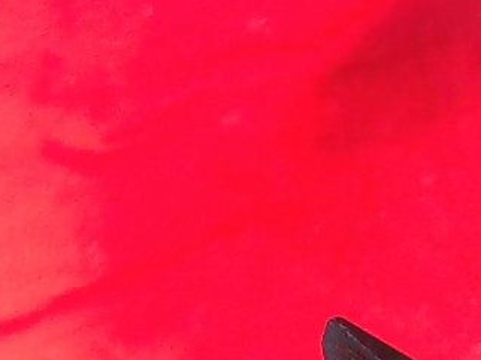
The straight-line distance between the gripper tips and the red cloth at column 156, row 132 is 9.3cm.
